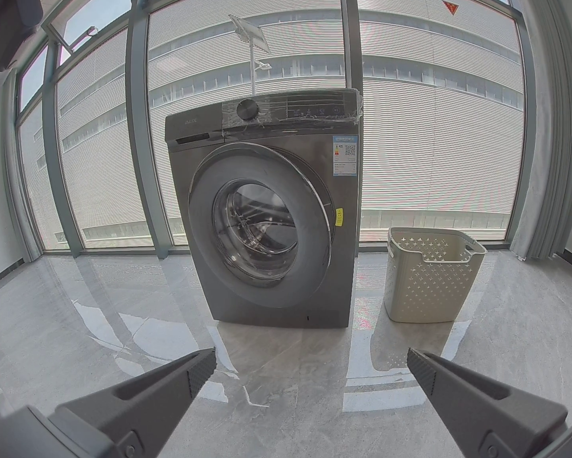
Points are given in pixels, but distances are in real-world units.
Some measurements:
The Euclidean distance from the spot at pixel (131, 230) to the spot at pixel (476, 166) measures 113.7 inches.
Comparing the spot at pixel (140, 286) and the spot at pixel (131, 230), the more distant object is the spot at pixel (131, 230).
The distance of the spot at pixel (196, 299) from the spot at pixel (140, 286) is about 19.7 inches.
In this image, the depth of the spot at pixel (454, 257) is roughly 30.1 inches.
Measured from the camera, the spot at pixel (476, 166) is 42.4 inches away.
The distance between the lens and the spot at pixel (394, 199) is 50.0 inches.
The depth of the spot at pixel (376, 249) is 53.5 inches.
